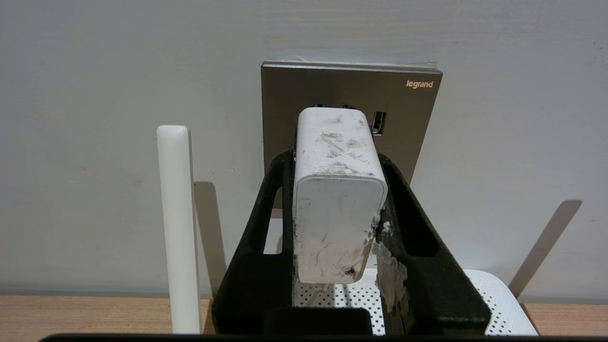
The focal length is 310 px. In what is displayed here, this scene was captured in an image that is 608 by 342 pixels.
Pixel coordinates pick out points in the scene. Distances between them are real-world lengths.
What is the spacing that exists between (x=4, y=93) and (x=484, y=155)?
267 mm

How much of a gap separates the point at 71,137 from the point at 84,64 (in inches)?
1.78

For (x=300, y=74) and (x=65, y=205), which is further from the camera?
(x=65, y=205)

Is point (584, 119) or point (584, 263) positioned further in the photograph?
point (584, 263)

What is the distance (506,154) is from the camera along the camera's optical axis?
18.5 centimetres

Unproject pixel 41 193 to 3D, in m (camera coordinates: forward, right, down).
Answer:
(0.192, -0.166, 0.011)

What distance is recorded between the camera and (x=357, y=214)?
10.3 centimetres

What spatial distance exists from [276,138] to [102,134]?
0.098 metres

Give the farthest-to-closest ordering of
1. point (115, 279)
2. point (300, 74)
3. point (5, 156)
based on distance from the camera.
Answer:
point (115, 279) > point (5, 156) > point (300, 74)

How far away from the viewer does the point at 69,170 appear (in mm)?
183

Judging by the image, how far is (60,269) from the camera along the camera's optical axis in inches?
8.93

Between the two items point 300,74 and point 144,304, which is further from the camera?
point 144,304

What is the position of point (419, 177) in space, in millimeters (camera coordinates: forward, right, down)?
(192, 71, 1)

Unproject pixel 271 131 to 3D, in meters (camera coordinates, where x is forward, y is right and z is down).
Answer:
(0.165, -0.018, -0.024)

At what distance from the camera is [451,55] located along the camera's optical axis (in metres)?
0.154

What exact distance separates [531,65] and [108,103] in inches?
8.73

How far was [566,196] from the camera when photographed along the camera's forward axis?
0.205m

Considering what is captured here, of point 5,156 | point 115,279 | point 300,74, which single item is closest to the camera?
point 300,74

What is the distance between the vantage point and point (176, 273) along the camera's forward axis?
14.8cm

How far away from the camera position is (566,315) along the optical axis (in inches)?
10.05

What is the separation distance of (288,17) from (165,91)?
7.3 centimetres

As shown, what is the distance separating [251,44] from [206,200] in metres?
0.100

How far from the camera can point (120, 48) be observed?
149mm
